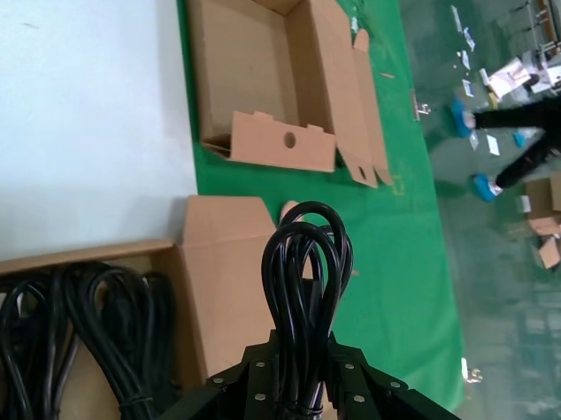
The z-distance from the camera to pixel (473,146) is 124 in.
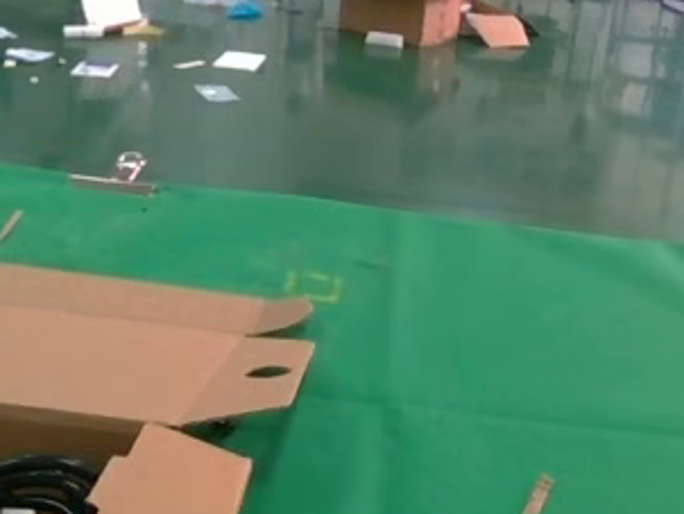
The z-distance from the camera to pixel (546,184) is 122 in.
